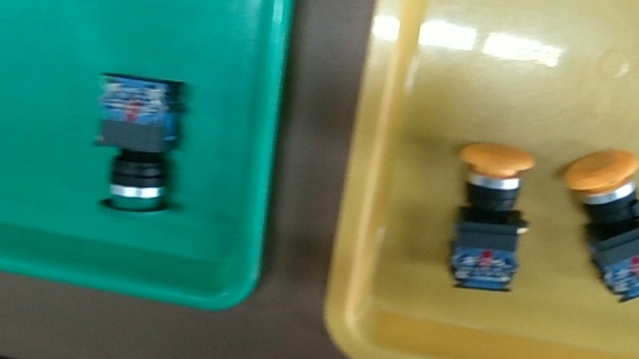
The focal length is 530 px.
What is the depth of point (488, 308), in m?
0.327
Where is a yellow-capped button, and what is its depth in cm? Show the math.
Position in the image: (600, 172)
Edges: (570, 188), (636, 155)
Size in pixels = sqrt((636 - 570)**2 + (188 - 155)**2) = 74 px
True size ~ 3.9 cm
Distance from the camera = focal length * true size / size in pixels = 530 * 3.9 / 74 = 27.9 cm
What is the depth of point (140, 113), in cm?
27.9
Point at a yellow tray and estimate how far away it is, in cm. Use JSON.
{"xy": [575, 7], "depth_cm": 28.3}
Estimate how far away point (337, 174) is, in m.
0.311
